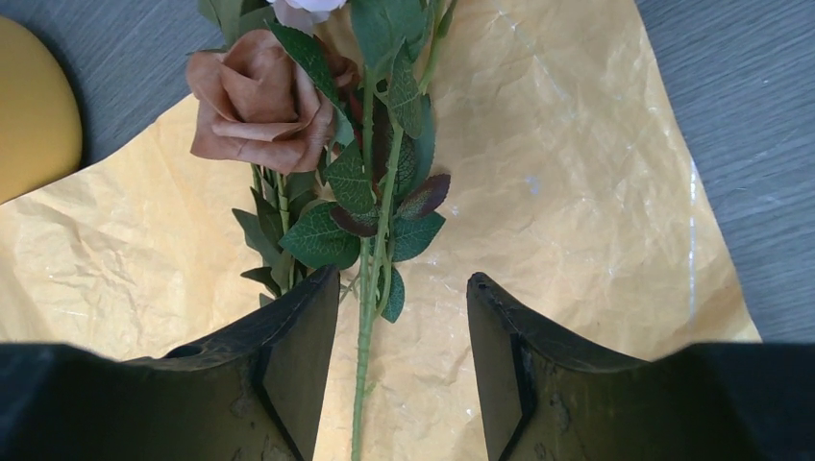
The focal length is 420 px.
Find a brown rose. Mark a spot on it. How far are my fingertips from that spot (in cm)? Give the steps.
Where the fingertips would meet: at (401, 278), depth ≈ 14.9 cm
Brown rose: at (255, 101), depth ≈ 14.6 cm
Forward = object depth - fingertip depth = 14.6 - 14.9 = -0.3 cm
Right of the fingertips ≈ -5.2 cm
Down from the fingertips ≈ -6.3 cm
Straight-line distance = √(forward² + right² + down²) = √((-0.3)² + (-5.2)² + (-6.3)²) = 8.2 cm
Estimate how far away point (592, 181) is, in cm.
17.4
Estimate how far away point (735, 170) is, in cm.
15.7
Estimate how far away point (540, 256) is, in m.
0.19
